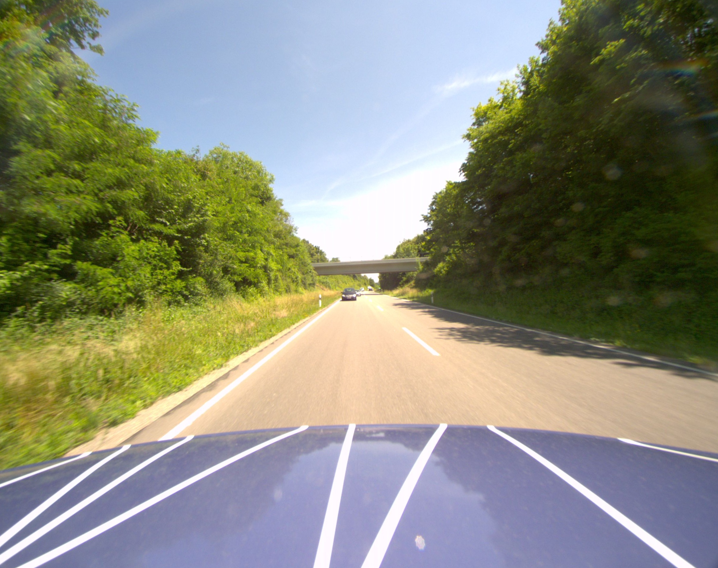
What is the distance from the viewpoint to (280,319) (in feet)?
44.7

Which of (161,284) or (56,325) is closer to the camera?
(56,325)

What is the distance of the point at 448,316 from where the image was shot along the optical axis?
1442 centimetres

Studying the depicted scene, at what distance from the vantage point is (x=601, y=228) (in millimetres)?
12984

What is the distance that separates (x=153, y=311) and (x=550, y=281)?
1934 cm

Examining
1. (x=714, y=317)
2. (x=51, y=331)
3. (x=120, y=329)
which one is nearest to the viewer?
(x=51, y=331)

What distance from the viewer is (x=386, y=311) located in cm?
1841

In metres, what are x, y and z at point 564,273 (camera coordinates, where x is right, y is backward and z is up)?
(11.06, -14.90, 0.54)

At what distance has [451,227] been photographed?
3246cm

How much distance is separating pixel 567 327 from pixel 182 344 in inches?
488

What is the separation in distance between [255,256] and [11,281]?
13.2 meters

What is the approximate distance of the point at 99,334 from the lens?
6.51m

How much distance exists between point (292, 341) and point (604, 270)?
1374cm

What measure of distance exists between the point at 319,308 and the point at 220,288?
896cm

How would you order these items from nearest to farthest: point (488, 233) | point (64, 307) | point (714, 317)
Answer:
point (64, 307) → point (714, 317) → point (488, 233)

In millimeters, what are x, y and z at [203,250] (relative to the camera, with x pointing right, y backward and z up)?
(-8461, -14470, 1811)

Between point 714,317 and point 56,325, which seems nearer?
point 56,325

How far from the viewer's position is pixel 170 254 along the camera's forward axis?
10.3 meters

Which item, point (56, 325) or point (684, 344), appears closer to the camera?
point (56, 325)

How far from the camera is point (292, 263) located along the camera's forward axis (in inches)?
1236

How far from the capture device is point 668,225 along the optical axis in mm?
9344

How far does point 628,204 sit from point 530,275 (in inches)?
354

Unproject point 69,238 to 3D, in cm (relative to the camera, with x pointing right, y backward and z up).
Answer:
(-805, -730, 126)
